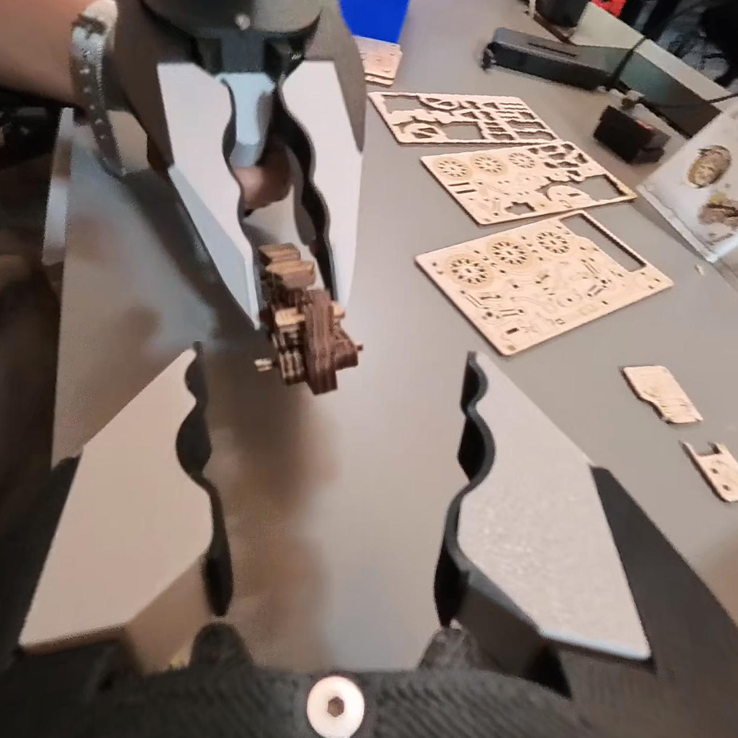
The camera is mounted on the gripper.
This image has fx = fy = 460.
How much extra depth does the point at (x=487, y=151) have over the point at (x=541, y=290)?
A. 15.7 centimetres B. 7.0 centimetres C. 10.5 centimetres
C
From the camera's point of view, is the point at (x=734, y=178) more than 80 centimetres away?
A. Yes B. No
B
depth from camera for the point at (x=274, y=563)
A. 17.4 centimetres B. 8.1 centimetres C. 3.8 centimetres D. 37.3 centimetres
A
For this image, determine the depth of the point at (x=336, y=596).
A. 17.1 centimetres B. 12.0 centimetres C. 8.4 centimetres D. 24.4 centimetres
A
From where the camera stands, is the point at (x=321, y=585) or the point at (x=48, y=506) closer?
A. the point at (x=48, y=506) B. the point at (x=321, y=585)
A
